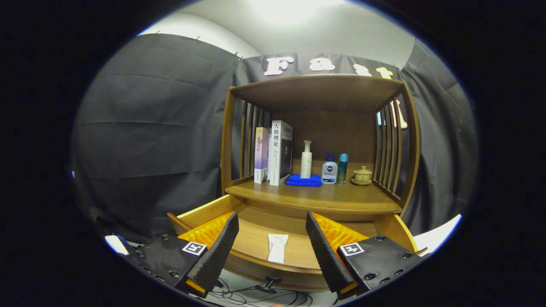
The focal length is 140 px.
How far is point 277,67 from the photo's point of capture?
1.118 meters

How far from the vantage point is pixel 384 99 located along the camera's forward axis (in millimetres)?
345

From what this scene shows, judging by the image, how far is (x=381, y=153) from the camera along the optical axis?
18.08 inches

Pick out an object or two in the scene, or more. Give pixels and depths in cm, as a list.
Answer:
- open drawer (256, 238): 31.8 cm
- small white tube (277, 248): 28.1 cm

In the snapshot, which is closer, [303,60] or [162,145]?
[162,145]

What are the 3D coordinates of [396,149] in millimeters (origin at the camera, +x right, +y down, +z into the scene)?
(392, -35, 332)

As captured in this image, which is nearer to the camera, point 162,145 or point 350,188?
point 350,188

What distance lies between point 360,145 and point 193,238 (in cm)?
68.9

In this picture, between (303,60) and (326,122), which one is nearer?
(326,122)

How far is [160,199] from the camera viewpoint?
616 millimetres

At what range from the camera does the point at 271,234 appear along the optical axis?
13.36 inches

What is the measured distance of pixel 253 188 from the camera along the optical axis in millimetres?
458

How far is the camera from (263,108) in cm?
61.7

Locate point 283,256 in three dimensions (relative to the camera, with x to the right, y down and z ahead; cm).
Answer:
(1.6, 25.9, 24.9)

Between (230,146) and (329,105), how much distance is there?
443 millimetres

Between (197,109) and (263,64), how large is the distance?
90.8 cm

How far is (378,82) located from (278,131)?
1.286ft

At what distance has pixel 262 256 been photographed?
248 mm
